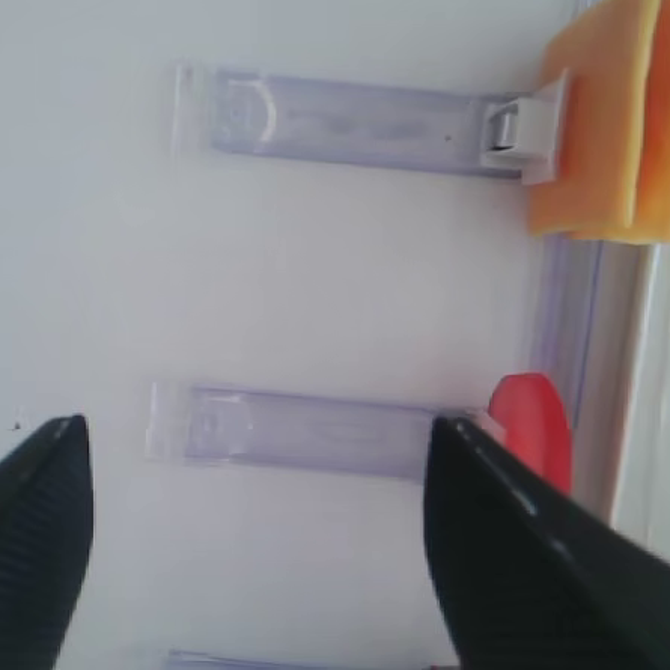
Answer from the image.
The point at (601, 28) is 56 mm above the table.
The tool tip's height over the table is 210 mm.
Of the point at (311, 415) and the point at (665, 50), the point at (665, 50) is higher.
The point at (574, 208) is 56 mm above the table.
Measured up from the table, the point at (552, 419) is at 73 mm.
